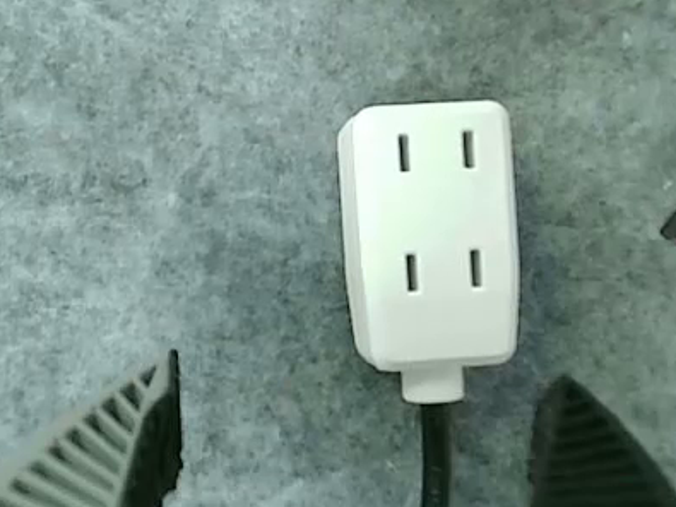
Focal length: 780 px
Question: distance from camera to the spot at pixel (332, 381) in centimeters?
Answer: Approx. 14.7 centimeters

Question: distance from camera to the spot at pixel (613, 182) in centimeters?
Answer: Approx. 15.6 centimeters

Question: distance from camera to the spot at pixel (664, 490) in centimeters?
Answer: Approx. 9.8 centimeters

